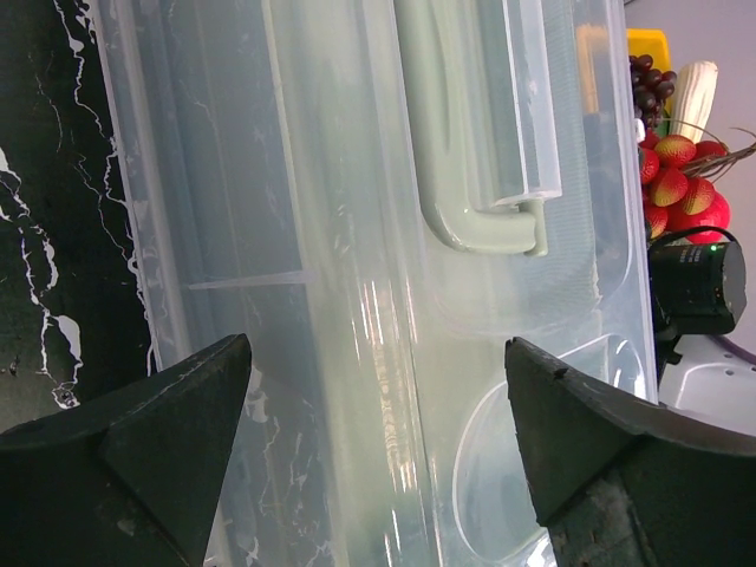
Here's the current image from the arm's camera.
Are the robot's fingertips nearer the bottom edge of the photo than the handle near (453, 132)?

Yes.

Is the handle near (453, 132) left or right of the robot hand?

Right.

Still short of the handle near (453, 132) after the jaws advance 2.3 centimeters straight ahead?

Yes.

